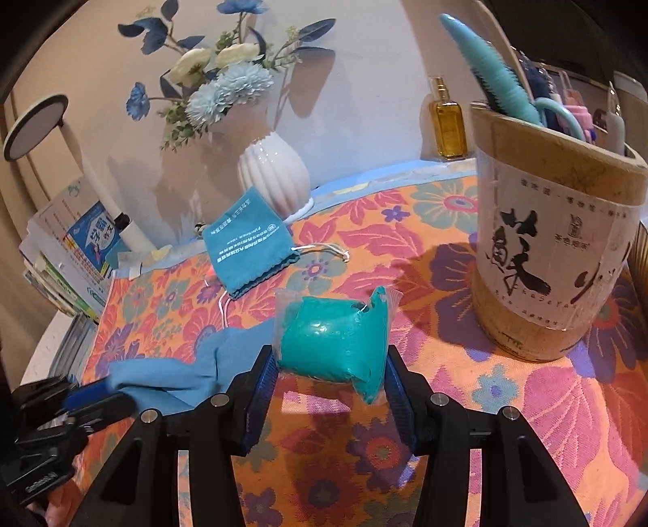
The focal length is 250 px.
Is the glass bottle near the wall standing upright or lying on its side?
The glass bottle is standing upright.

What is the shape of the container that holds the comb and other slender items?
The container is roughly cylindrical with an open top.

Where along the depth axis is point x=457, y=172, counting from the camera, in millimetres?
271

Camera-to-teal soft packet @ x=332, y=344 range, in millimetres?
101

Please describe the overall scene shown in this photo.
A black two-fingered gripper reaches over a table covered with a bright orange and pink floral cloth, with a teal packet in clear wrapping between its fingers. Around it are a teal drawstring pouch, a blue cloth, a holder filled with assorted items, an amber bottle and a white vase of blue and cream flowers. Books or booklets are stacked at the left, near a round object on a stand.

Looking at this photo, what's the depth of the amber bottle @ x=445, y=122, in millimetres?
281

